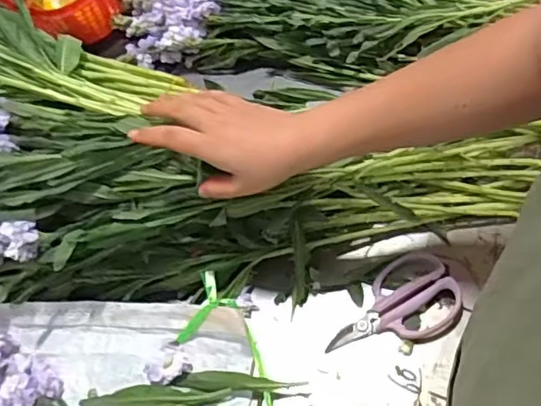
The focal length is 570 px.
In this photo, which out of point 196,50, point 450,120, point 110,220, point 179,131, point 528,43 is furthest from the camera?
point 196,50

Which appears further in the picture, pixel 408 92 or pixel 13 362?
pixel 13 362

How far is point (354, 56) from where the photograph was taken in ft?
2.530

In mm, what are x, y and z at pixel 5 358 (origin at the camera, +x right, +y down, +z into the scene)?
(-275, 162, 649)

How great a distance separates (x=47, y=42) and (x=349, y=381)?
62.7cm

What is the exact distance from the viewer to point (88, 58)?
33.27 inches

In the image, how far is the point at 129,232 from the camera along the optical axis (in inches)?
23.70

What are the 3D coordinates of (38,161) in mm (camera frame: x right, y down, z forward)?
(-231, -45, 607)

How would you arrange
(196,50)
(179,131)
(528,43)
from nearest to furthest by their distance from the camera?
(528,43) < (179,131) < (196,50)

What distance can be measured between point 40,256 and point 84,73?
337mm

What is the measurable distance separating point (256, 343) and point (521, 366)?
38.7 cm

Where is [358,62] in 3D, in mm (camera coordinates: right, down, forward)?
(125, -198, 775)

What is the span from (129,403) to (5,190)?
0.834ft

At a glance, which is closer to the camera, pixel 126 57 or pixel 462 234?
pixel 462 234

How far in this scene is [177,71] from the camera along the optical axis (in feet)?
2.845

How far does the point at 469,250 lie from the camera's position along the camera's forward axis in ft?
2.149

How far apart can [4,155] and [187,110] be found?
20.2cm

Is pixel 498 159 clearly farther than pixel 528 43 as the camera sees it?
Yes

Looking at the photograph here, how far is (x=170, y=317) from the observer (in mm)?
648

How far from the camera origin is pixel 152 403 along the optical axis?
2.039 ft

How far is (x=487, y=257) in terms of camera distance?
647 mm

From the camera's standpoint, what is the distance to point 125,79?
2.735 feet

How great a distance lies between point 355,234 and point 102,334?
1.003ft
